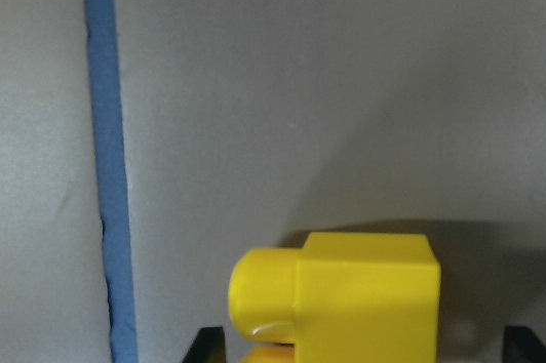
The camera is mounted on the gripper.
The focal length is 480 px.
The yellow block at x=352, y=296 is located 4.4 centimetres from the end effector's fingertips.
